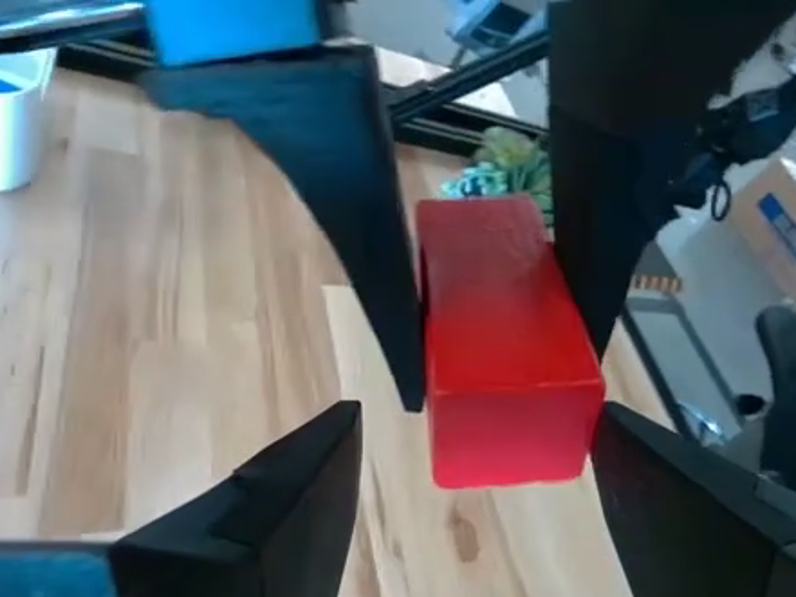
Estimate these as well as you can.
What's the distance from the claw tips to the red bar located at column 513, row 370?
About 0.016 m
